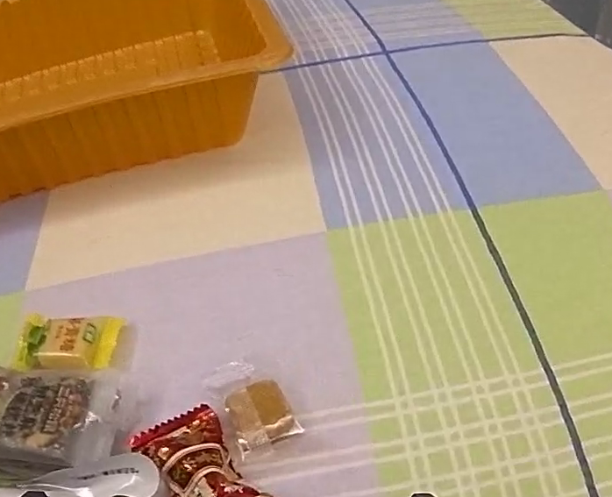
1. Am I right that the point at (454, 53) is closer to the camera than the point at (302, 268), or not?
No.
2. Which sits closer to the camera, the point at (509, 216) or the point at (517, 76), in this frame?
The point at (509, 216).
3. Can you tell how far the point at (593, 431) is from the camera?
0.217 m.
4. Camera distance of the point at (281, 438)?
0.223 m.
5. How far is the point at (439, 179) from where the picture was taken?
0.332 m.
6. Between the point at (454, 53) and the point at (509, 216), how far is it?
0.176 m.
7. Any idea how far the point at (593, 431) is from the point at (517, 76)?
0.263 m.
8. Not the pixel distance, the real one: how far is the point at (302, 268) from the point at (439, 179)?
0.093 m.
